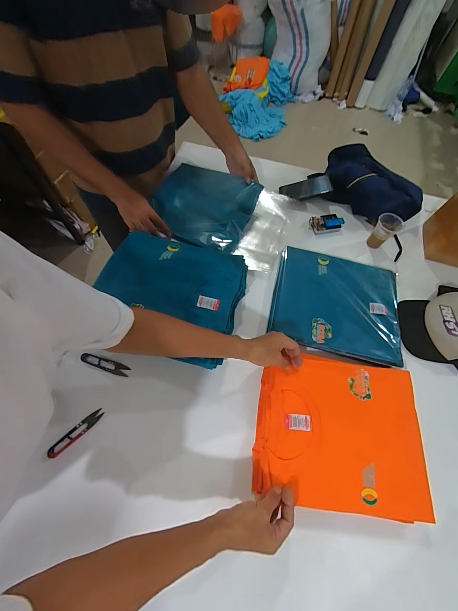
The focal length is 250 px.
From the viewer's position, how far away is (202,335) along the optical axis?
46.3cm

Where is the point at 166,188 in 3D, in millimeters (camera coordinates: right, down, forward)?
(-202, -381, 811)

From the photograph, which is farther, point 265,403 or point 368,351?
point 368,351

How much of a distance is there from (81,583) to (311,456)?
1.322 feet

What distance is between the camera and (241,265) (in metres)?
0.617

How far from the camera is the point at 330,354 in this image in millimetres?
621

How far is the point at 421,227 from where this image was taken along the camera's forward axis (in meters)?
0.807

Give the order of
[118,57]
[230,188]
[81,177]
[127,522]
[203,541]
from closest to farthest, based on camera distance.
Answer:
1. [203,541]
2. [127,522]
3. [118,57]
4. [81,177]
5. [230,188]

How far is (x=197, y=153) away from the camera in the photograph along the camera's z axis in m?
0.928

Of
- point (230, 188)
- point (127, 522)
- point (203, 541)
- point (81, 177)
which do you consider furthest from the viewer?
point (230, 188)

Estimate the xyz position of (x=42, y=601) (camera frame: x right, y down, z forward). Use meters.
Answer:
(-0.217, 0.345, 0.291)

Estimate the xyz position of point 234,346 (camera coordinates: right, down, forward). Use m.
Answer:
(0.011, 0.080, 0.482)

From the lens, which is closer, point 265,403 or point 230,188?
point 265,403

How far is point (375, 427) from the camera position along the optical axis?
1.730 ft

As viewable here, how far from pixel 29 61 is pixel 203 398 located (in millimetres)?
778

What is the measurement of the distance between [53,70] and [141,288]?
1.572ft

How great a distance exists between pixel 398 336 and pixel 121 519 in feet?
2.384

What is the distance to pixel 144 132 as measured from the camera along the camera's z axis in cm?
67.4

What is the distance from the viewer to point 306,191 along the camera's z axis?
817mm

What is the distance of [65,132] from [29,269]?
1.671ft

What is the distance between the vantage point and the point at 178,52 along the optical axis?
690 mm

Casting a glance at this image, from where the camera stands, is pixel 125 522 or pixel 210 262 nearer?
pixel 125 522

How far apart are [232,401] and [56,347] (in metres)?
0.376
